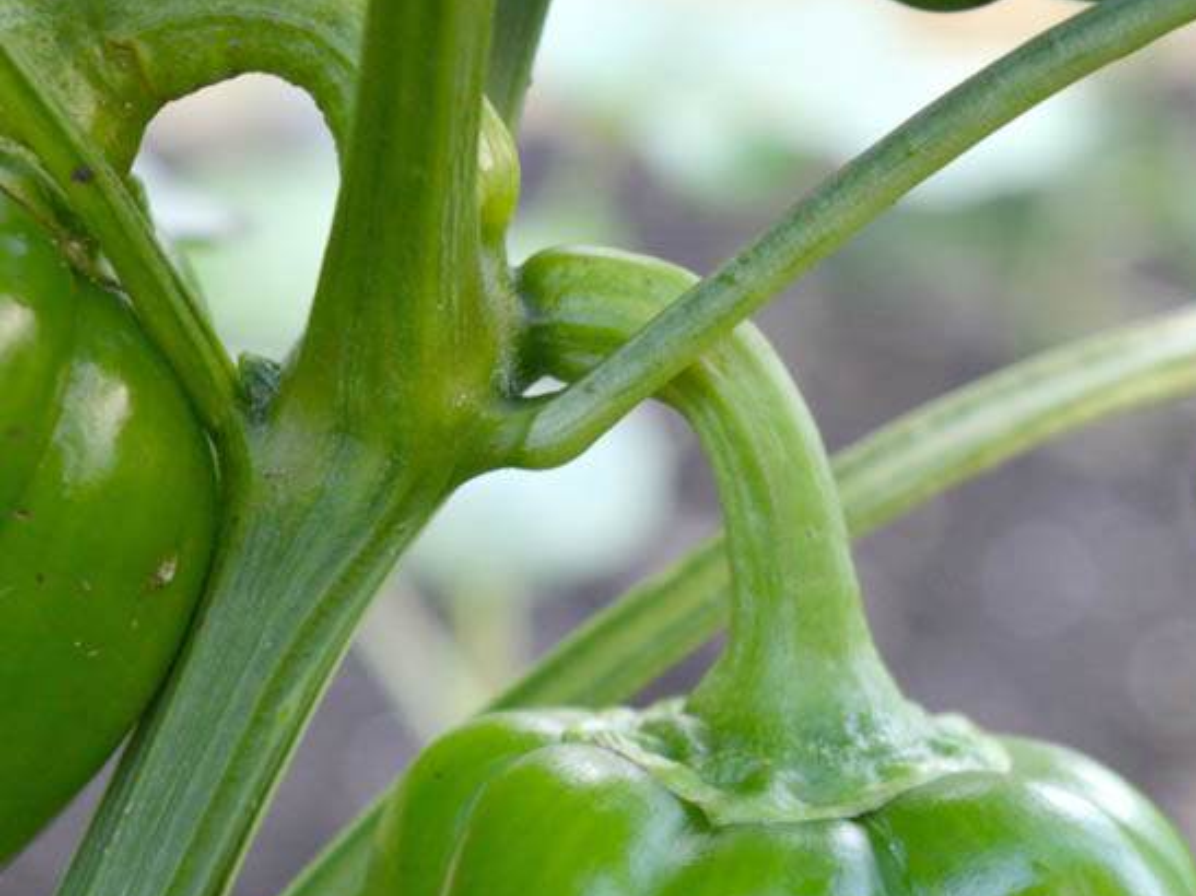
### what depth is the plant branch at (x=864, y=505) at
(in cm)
38.7 centimetres

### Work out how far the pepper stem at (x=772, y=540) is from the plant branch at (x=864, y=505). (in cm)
4.6 centimetres

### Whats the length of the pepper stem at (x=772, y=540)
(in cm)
5.0 centimetres

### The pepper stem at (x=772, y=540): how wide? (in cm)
1.0 centimetres

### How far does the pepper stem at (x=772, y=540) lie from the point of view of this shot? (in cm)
34.3 centimetres

